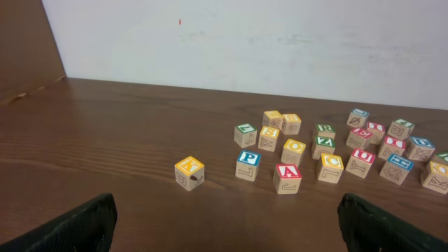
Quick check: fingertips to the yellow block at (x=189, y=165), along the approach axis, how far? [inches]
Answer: 7 inches
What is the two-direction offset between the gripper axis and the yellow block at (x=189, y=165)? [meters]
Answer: 0.05 meters to the left, 0.11 meters down
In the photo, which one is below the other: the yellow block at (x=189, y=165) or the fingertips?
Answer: the fingertips
